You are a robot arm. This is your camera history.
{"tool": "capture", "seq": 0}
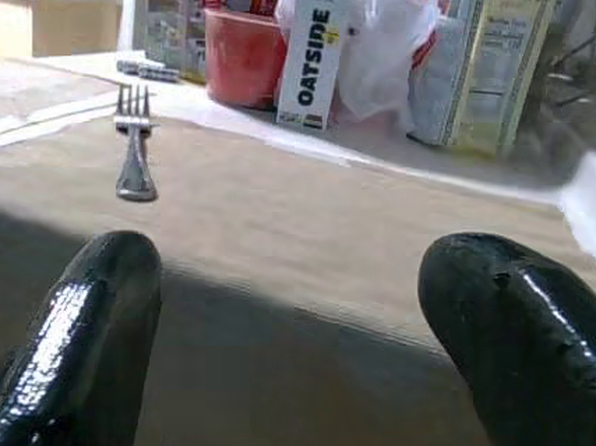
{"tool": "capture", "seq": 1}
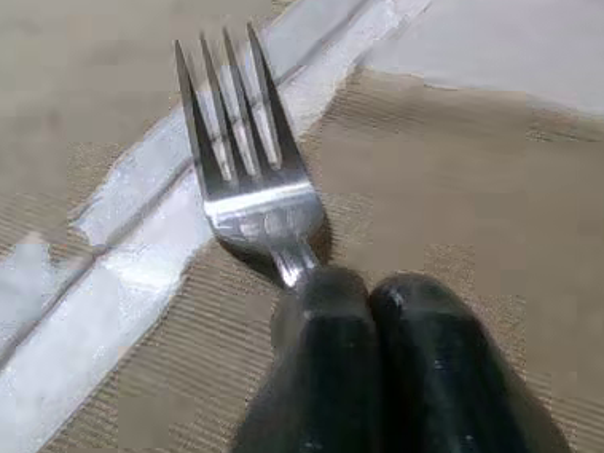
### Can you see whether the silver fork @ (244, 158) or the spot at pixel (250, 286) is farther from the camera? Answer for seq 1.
The silver fork @ (244, 158)

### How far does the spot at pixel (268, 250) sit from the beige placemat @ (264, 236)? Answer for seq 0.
0.6 in

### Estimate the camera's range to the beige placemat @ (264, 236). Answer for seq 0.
10.3 in

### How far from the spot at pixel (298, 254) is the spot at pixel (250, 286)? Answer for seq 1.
0.5 in

